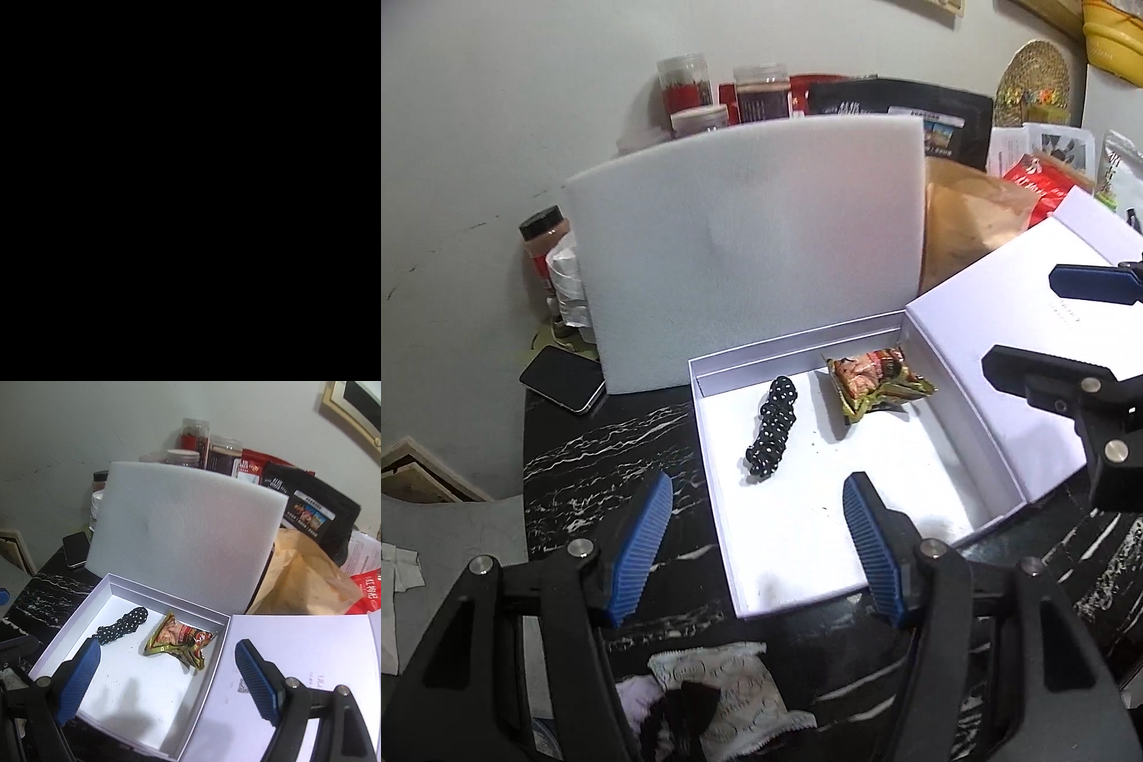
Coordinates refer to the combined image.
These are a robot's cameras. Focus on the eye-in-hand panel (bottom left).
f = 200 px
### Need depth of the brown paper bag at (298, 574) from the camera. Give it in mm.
about 253 millimeters

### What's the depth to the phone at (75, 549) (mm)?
about 425 millimeters

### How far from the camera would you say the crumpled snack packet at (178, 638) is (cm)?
about 26.1 centimeters

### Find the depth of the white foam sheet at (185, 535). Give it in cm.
about 28.3 centimeters

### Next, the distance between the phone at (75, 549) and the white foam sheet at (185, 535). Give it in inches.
about 11.9 inches

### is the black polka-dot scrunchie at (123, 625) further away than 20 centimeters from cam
yes

